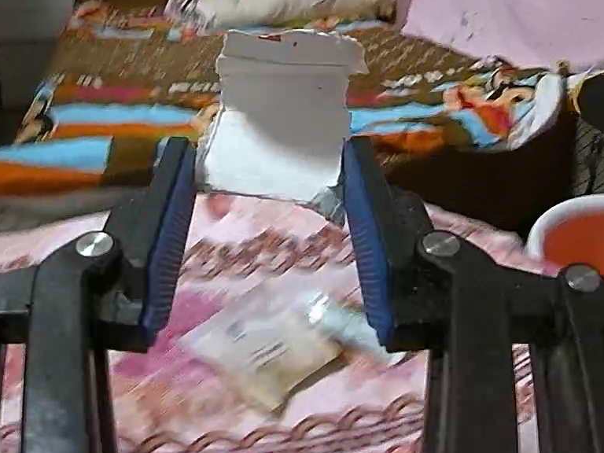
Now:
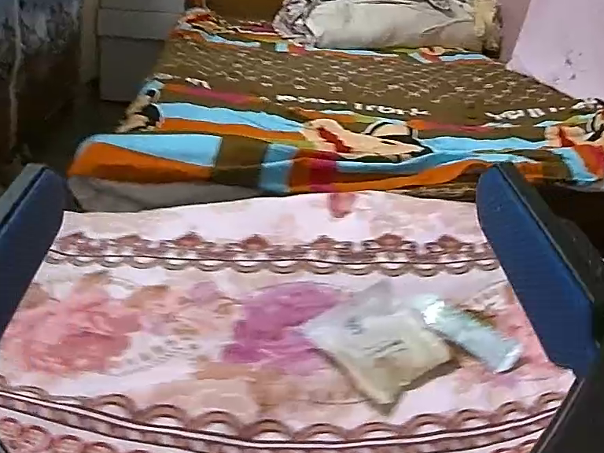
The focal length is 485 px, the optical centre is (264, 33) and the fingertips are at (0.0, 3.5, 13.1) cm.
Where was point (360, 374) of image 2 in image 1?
[246, 380]
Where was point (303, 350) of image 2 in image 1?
[187, 361]
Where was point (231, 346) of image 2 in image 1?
[121, 362]
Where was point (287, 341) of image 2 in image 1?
[173, 353]
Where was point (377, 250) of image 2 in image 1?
[258, 249]
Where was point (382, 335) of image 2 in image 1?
[264, 339]
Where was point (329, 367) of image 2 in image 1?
[214, 376]
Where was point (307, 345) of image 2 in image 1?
[190, 356]
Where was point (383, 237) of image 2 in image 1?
[262, 234]
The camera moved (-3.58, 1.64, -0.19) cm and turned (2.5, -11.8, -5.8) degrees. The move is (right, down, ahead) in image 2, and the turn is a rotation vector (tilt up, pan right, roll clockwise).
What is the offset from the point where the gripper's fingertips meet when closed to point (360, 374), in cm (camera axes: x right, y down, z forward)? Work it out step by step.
In image 1: (246, 380)
Lens distortion: too large to triangulate
Depth ≈ 20.0 cm
Right of the camera ≈ 4.9 cm
Down from the camera ≈ 17.5 cm
From the fingertips = (right, down, depth) - fingertips = (4.9, 17.5, 20.0) - (0.0, 3.5, 13.1) = (4.9, 14.0, 6.9) cm
Between the fingers? no
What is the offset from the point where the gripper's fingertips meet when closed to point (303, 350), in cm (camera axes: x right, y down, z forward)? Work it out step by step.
In image 1: (187, 361)
Lens distortion: too large to triangulate
Depth ≈ 22.1 cm
Right of the camera ≈ 2.1 cm
Down from the camera ≈ 17.2 cm
From the fingertips = (right, down, depth) - fingertips = (2.1, 17.2, 22.1) - (0.0, 3.5, 13.1) = (2.1, 13.7, 9.0) cm
Between the fingers? no
